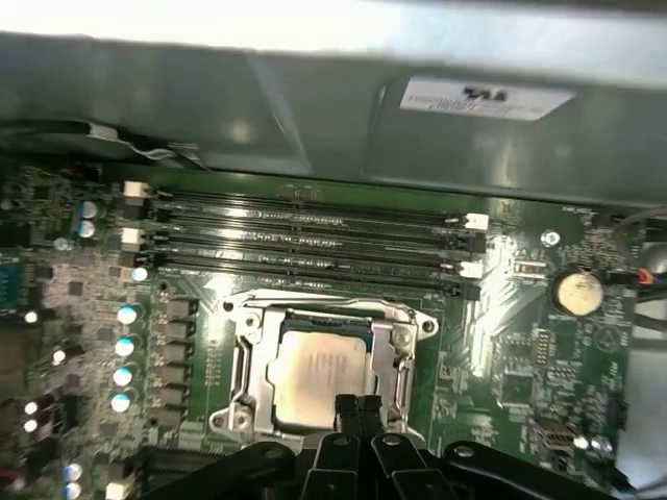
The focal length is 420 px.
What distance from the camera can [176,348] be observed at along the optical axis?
0.191 meters

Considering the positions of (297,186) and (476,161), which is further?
(297,186)

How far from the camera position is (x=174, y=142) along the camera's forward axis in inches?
6.47

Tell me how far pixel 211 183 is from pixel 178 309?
0.197ft

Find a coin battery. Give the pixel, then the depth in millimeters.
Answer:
(576, 291), 186 millimeters

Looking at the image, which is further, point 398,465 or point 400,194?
point 400,194

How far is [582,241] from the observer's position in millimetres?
191

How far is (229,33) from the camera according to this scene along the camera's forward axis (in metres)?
0.045

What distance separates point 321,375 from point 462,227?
0.091 metres

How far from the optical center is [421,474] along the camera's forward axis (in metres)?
0.094

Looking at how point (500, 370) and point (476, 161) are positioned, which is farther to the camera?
point (500, 370)

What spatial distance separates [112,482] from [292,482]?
124 mm

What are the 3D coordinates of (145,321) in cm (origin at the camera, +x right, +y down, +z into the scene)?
(-8.8, 3.2, 19.6)

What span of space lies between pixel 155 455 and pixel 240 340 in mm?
71

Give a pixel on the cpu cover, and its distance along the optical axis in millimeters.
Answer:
(246, 358), 191 millimeters

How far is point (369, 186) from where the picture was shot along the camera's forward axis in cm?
19.1

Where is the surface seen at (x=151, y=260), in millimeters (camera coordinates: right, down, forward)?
(-81, 3, 186)

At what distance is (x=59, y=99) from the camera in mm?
114

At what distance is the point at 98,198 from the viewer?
19.5 centimetres
